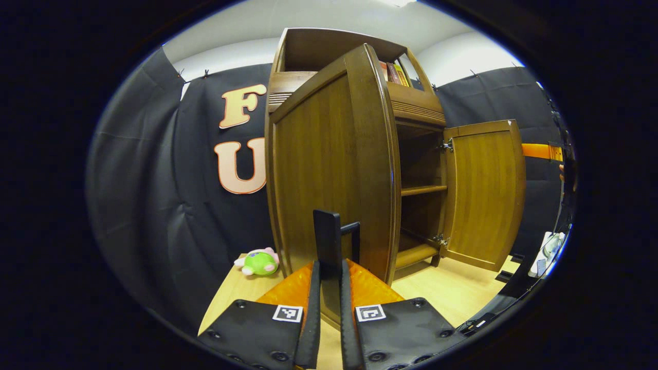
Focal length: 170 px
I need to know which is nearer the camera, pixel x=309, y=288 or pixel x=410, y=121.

pixel x=309, y=288

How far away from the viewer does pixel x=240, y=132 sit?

71.6 cm

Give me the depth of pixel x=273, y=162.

33.5 cm

